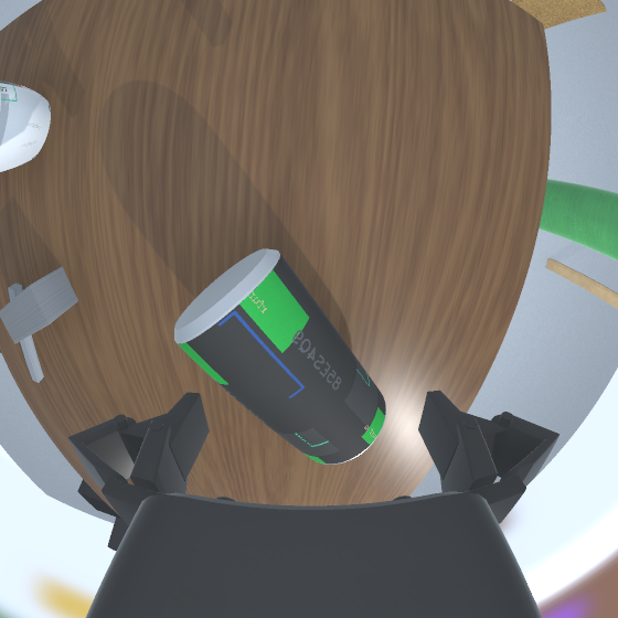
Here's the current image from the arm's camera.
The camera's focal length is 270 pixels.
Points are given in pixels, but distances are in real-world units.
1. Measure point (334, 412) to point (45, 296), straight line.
19.7 centimeters.
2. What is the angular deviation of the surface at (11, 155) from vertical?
4°.
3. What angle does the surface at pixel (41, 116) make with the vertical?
12°.
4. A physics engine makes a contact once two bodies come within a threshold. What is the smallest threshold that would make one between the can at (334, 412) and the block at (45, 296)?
10.3 centimeters.
